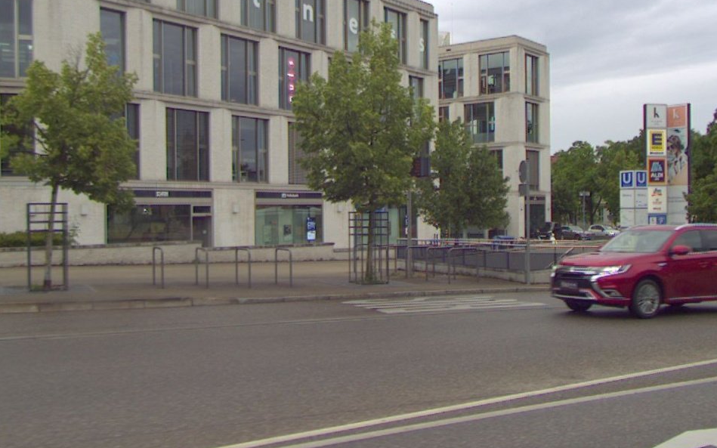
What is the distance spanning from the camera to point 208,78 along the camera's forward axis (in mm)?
36584

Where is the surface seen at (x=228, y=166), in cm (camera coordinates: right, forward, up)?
(-672, 3794, 286)

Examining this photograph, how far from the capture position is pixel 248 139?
149 feet

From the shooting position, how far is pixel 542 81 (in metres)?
67.2

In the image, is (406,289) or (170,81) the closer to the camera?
(406,289)

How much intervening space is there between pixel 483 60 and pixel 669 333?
5609 cm

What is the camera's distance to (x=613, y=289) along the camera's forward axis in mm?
13828

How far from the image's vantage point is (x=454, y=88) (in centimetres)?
6602

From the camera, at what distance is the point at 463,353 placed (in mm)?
9066

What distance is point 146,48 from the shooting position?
33822mm

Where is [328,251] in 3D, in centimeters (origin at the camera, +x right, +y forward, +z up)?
(-122, 2946, -106)

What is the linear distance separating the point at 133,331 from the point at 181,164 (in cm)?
2606

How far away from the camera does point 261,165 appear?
4043cm

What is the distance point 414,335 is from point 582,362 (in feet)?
9.29

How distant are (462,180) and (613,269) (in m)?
22.5

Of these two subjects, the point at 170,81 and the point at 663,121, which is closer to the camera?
the point at 170,81

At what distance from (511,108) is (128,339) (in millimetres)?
56116

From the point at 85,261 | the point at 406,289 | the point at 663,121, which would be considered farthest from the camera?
the point at 663,121

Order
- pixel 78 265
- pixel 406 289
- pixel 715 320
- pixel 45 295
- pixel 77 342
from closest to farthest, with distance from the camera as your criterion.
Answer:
pixel 77 342, pixel 715 320, pixel 45 295, pixel 406 289, pixel 78 265

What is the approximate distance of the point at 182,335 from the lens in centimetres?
1075

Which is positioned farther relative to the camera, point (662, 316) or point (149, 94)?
point (149, 94)

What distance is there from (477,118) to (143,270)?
59140mm

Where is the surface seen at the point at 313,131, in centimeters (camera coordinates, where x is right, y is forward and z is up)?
(-119, 1907, 230)
